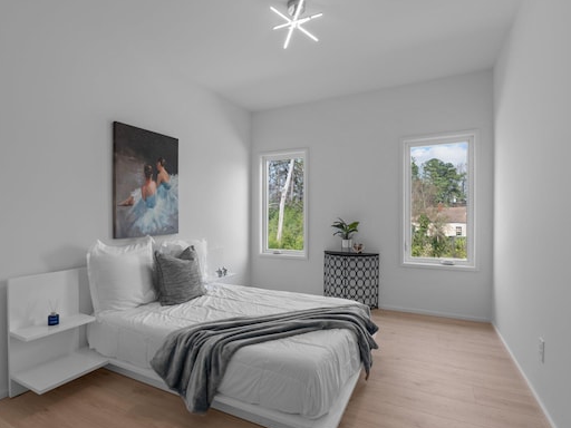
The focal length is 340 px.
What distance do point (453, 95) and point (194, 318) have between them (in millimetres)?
3803

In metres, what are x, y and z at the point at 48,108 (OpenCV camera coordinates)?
(-1.81, -0.81, 2.43)

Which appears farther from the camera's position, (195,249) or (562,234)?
(195,249)

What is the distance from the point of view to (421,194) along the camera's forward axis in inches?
174

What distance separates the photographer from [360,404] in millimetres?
2294

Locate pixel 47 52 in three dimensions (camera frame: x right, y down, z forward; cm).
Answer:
(-181, -122, 240)

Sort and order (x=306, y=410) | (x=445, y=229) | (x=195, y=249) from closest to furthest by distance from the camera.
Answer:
1. (x=306, y=410)
2. (x=195, y=249)
3. (x=445, y=229)

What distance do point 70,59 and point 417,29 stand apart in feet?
9.70

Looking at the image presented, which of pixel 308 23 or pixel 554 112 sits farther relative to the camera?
pixel 308 23

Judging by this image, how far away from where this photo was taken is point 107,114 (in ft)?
9.58

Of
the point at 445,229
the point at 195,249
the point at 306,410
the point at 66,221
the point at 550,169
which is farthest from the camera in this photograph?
the point at 445,229

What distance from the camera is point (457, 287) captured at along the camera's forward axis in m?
4.16

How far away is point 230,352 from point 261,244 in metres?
3.26

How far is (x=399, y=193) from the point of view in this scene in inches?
174

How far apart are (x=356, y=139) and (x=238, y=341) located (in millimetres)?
3352

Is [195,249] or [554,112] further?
[195,249]

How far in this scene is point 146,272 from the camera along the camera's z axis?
294cm

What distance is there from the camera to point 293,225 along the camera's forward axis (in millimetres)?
5147

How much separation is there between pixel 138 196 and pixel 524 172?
3278 millimetres

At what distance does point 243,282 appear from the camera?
16.6 ft

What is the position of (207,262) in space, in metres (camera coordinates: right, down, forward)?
(-1.00, 0.62, 4.29)

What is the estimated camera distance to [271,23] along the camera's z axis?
9.35 feet

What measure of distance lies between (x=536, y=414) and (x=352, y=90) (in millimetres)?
3702
